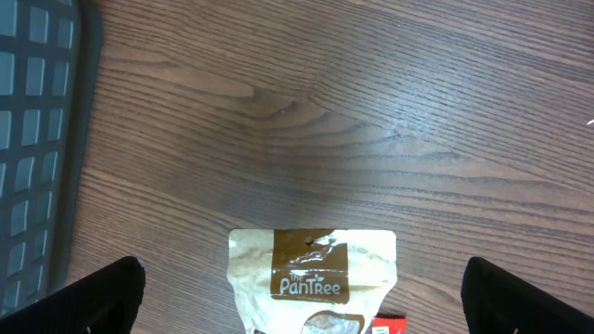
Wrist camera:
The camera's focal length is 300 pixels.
Depth comparison of point column 454, row 28 and point column 171, row 170: the farther is point column 171, row 170.
Depth comparison of point column 101, row 311 and point column 25, row 141: the farther is point column 25, row 141.
Depth comparison of point column 166, row 279 and point column 329, row 301: the farther is point column 166, row 279.
Point column 408, row 160 has a depth from the camera of 0.266 metres.
